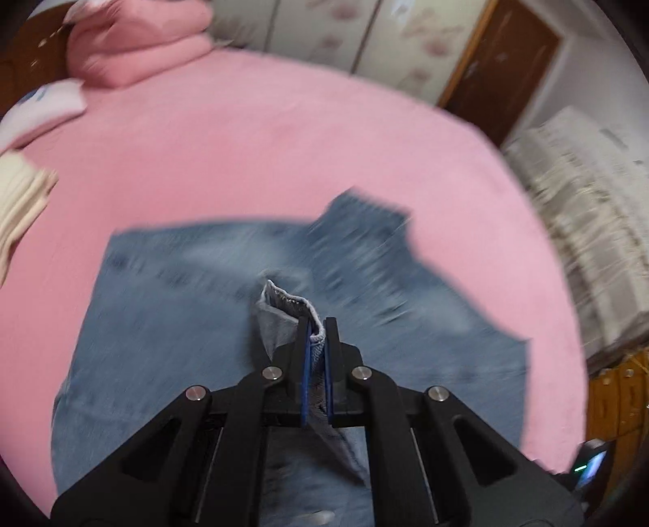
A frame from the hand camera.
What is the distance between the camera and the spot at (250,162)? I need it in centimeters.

39.6

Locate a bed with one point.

(264,142)

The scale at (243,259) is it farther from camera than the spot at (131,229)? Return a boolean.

Scale not visible

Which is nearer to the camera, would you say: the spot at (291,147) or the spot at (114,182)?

spot at (114,182)

